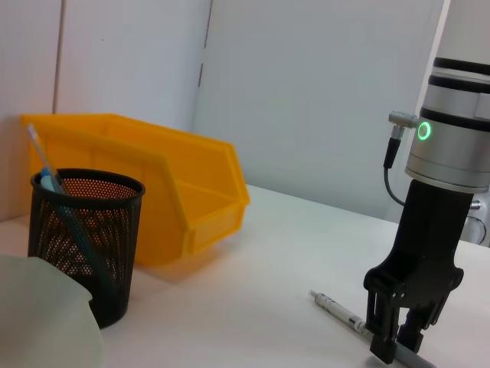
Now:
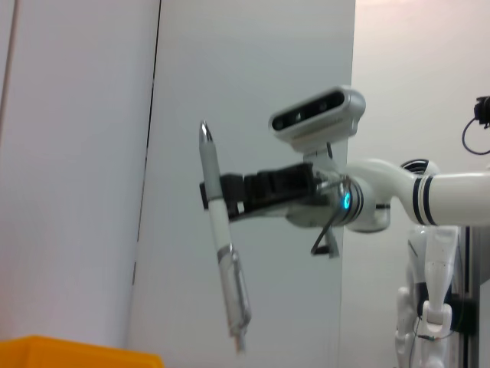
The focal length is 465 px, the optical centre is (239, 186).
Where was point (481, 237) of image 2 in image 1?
out of view
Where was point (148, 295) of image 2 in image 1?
[213, 99]
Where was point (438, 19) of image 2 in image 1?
out of view
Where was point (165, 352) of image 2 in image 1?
hidden
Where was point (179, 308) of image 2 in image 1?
[243, 115]
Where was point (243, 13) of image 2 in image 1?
out of view
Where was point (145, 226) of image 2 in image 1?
[214, 26]
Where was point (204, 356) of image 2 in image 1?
[262, 162]
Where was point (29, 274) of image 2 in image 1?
[105, 54]
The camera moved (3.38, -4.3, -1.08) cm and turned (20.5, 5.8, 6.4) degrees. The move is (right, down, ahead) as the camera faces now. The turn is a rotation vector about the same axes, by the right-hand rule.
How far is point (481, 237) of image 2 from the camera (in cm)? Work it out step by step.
Same point in image 1: out of view, so can't triangulate
Estimated depth: about 184.1 cm
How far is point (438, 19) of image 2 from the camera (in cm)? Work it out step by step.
Same point in image 1: out of view, so can't triangulate
Estimated depth: about 290.5 cm
